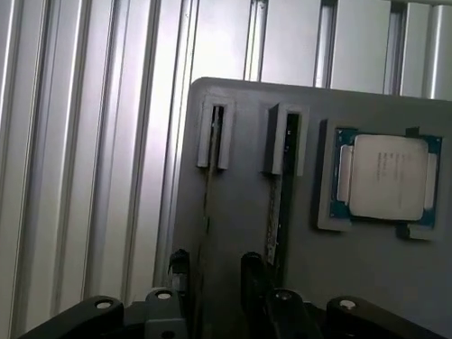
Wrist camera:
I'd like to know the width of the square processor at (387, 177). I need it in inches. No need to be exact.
Just about 2 in.
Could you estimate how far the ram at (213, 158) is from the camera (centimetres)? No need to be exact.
It's about 17 cm away.
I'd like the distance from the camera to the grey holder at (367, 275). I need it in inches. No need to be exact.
The depth is 7 in.
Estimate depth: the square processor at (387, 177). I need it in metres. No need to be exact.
0.18 m, roughly.
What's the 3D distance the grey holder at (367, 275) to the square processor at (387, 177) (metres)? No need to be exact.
Straight line: 0.05 m.
